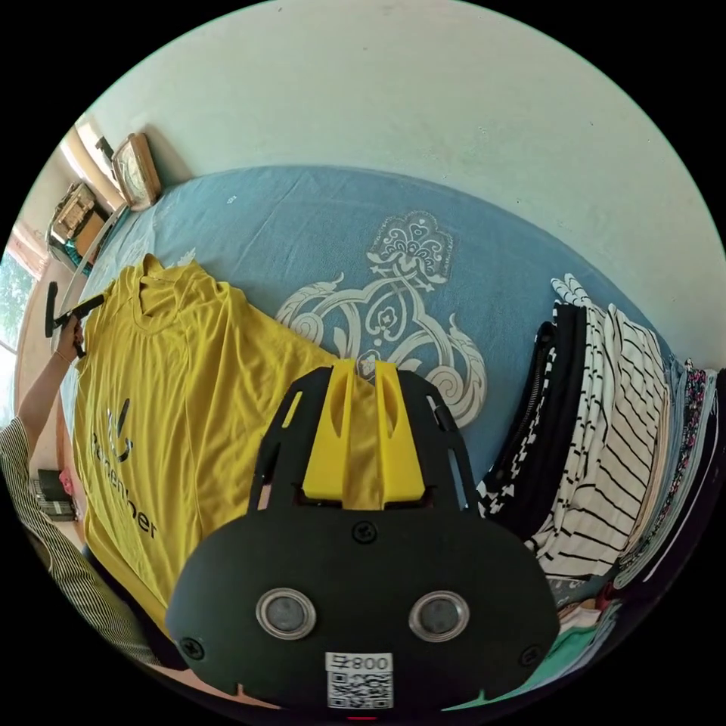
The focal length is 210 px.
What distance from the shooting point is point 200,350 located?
262 mm

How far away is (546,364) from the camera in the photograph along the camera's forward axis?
21.9cm

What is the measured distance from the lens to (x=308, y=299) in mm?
280

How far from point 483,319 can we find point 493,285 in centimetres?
6.6

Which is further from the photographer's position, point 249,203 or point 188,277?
point 249,203

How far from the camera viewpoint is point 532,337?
0.248 m

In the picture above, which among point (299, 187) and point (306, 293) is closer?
point (306, 293)

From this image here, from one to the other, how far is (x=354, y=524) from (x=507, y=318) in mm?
314

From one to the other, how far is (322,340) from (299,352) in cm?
3.4

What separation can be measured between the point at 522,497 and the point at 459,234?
1.260ft

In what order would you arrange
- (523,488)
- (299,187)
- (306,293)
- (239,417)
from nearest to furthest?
(523,488)
(239,417)
(306,293)
(299,187)

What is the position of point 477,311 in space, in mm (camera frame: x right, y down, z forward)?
(154, -79, 262)

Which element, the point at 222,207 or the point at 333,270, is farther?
the point at 222,207

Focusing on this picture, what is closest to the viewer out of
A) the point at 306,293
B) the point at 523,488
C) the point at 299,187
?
the point at 523,488

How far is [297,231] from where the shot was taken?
1.020ft

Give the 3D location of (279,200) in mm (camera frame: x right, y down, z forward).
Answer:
(-179, -350, 337)

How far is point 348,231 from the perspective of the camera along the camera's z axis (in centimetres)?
30.4

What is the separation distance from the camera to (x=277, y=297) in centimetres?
28.4

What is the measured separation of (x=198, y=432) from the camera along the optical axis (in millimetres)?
234

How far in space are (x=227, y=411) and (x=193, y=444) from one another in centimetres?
7.9

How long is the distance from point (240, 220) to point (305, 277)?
25.1 cm

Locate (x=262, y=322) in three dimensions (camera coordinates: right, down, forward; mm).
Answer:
(-141, -63, 265)

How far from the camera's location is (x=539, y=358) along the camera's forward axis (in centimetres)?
22.4
